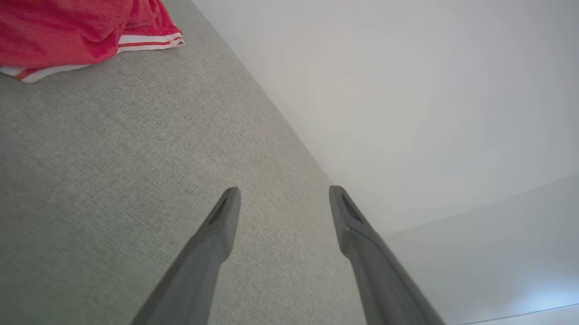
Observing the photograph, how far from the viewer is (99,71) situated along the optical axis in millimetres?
168

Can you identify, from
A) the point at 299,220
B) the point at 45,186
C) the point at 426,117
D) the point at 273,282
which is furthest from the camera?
the point at 426,117

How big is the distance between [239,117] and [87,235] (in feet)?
0.615

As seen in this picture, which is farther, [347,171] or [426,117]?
[347,171]

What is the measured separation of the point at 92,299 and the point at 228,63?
0.302 m

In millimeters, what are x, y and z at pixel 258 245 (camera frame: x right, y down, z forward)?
(-28, 84, 210)

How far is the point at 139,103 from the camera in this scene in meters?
0.182

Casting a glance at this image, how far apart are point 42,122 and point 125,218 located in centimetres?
7.7

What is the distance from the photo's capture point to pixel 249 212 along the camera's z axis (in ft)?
0.716

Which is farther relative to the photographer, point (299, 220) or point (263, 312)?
point (299, 220)

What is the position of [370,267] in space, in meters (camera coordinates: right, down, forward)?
(0.024, 0.032, 0.063)

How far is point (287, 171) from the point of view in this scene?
0.994ft

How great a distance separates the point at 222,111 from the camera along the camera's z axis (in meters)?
0.256

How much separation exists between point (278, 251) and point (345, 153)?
47.0 centimetres

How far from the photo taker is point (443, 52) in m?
0.455

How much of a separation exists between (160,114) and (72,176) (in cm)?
8.2

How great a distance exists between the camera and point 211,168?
0.208 metres

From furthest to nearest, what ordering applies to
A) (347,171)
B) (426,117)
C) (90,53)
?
(347,171) → (426,117) → (90,53)

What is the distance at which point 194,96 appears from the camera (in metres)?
0.233

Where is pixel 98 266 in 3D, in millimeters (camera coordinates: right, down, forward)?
(-110, 64, 124)

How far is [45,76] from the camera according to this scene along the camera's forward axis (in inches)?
5.43

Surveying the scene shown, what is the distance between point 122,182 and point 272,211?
0.139 meters

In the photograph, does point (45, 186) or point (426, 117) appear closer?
point (45, 186)
